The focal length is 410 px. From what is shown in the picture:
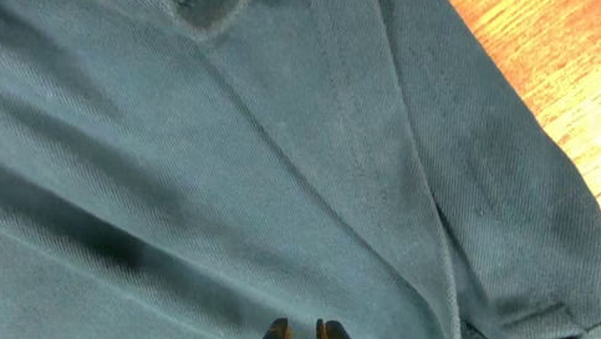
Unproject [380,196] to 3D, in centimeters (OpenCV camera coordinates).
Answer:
(3.1, 1.0, 15.4)

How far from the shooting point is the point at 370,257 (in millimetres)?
165

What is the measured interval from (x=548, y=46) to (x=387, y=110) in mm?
67

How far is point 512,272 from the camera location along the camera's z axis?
5.86 inches

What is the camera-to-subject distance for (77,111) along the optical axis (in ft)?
0.511

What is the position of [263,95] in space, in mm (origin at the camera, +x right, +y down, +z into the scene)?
(-14, -28, 154)

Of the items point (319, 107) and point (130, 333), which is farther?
point (130, 333)

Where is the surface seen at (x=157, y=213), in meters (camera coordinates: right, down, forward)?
(-0.058, 0.018, 0.164)

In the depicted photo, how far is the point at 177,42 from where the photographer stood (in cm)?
15.0

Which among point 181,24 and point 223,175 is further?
point 223,175

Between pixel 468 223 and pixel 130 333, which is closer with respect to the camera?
pixel 468 223

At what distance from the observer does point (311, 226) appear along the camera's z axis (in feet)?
0.540

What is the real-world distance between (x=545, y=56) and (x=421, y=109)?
0.053 m

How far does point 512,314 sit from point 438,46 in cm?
10.5

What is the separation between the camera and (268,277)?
0.168 metres

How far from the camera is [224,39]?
0.148 m

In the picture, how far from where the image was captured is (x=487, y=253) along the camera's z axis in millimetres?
152

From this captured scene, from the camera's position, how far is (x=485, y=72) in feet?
0.484

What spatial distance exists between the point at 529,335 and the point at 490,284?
0.023 metres

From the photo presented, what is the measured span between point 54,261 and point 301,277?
10.6 centimetres

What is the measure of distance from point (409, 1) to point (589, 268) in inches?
4.52
